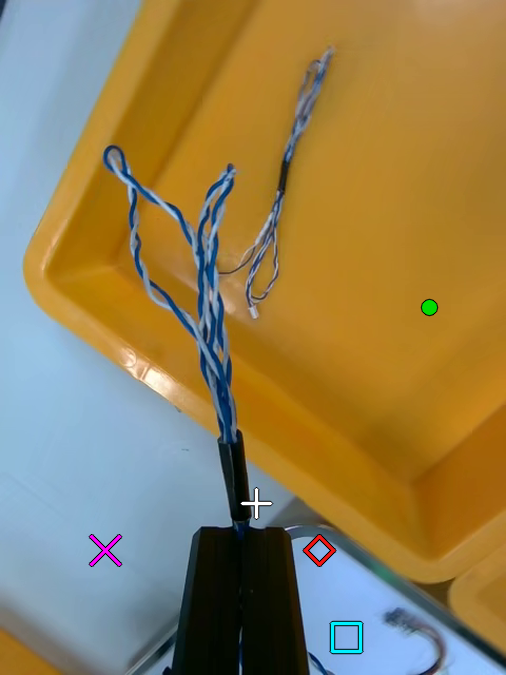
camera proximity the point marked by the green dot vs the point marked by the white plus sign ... The point marked by the green dot.
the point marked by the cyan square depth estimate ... 34.9 cm.
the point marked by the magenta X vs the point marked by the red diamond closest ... The point marked by the red diamond.
